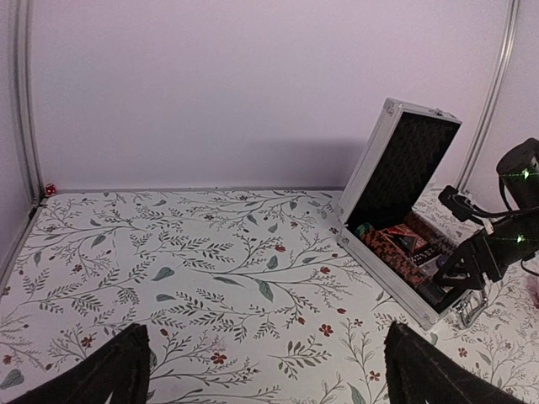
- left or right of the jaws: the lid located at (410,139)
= right
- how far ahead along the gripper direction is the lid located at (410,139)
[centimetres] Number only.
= 31.1
